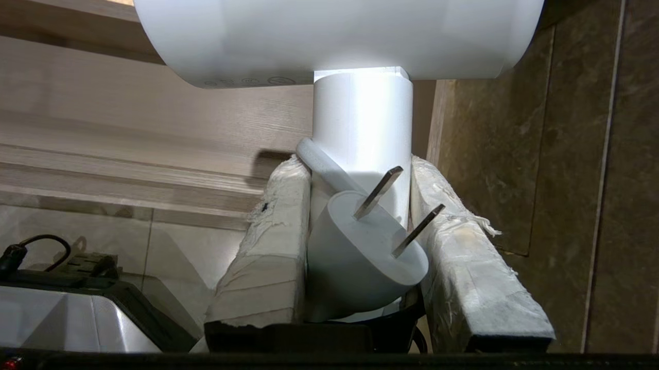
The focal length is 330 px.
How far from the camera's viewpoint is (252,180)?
20.05 inches

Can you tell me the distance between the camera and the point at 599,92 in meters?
0.335

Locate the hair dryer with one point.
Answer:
(360, 118)

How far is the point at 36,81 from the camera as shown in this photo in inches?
18.21

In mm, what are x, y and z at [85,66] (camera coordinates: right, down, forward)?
(-350, -169, 473)

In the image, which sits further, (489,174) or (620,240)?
(489,174)

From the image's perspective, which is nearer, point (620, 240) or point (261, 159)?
point (620, 240)

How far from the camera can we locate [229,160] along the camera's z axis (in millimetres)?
511

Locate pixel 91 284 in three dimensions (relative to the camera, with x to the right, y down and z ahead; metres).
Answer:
(-0.377, 0.159, 0.520)

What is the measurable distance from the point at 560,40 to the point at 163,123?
53.6 centimetres

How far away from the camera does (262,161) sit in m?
0.518

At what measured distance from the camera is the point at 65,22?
1.333 feet

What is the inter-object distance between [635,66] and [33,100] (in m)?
0.714

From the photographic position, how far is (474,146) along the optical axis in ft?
1.777

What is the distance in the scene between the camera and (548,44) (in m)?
0.407

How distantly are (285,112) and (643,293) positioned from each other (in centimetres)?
46.2

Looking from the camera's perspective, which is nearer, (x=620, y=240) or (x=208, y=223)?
(x=620, y=240)

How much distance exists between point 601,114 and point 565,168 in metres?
0.064
